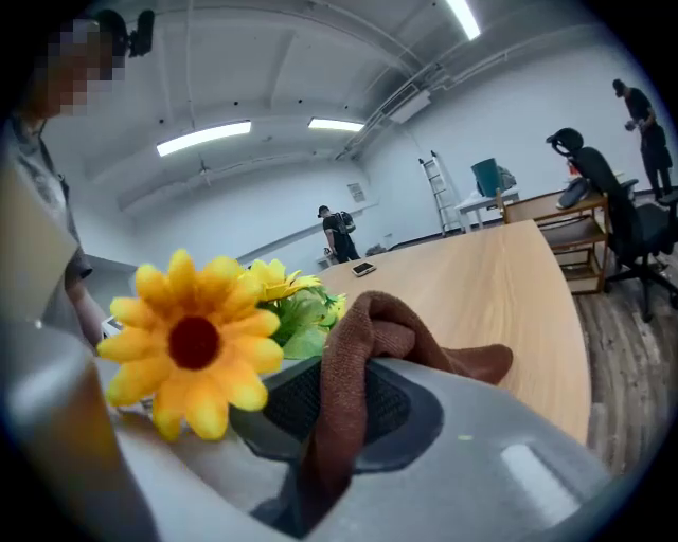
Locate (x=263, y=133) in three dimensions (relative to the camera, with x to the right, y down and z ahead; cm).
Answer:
(-138.7, -244.4, 217.9)

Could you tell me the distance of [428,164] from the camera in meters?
2.974

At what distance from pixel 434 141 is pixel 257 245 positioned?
4299 millimetres

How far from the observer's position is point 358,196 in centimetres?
416.6

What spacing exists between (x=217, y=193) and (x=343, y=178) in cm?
303.0

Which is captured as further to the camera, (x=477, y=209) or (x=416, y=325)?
(x=477, y=209)

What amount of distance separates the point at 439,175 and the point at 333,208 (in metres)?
2.560

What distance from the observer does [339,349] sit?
0.083 m

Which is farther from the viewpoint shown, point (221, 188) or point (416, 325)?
point (221, 188)

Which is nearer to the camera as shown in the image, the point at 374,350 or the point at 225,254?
the point at 374,350

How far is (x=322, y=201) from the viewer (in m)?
3.595

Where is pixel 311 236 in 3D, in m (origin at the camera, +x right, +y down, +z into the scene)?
(-0.634, -0.742, 3.450)

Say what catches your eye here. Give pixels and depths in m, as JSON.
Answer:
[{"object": "brown cloth", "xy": [350, 372], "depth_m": 0.081}]

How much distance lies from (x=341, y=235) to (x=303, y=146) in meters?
2.246

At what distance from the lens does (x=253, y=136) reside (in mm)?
2115

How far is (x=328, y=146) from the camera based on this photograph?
3341 mm

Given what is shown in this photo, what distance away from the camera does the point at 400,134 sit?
10.009 ft

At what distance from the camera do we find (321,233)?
11.725ft
